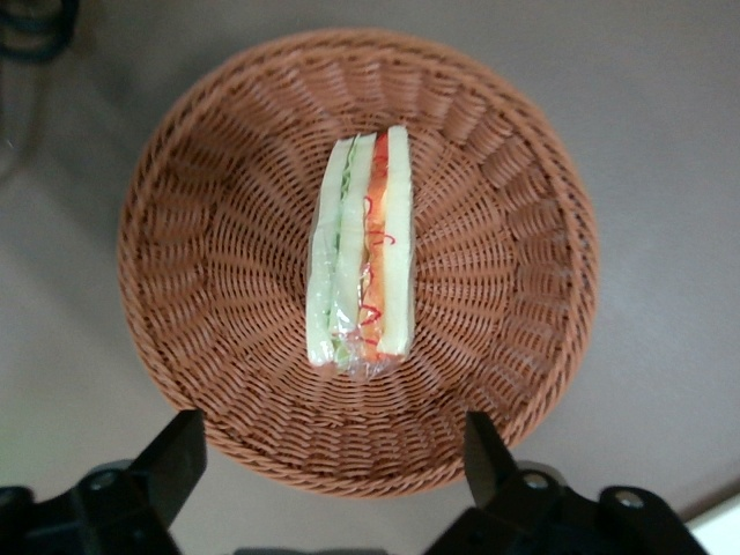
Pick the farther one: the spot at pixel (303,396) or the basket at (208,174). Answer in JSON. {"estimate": "spot at pixel (303,396)"}
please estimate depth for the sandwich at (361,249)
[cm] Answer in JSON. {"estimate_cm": 22.8}
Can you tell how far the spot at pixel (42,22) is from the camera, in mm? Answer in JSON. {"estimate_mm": 296}
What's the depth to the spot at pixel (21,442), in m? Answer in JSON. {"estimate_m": 0.372}
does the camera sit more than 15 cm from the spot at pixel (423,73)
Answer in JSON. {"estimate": true}
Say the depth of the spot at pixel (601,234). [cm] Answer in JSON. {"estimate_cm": 30.3}
